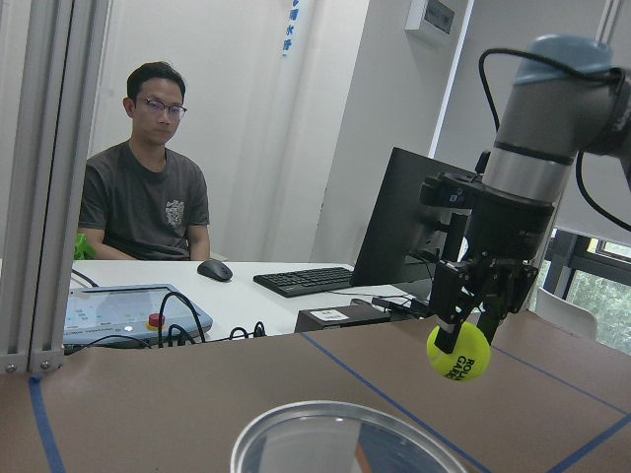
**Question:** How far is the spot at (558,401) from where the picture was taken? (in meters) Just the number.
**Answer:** 0.74

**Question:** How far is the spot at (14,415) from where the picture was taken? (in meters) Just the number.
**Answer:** 0.43

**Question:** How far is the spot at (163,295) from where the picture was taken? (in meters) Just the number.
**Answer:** 1.01

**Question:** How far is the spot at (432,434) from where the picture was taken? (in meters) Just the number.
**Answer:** 0.57

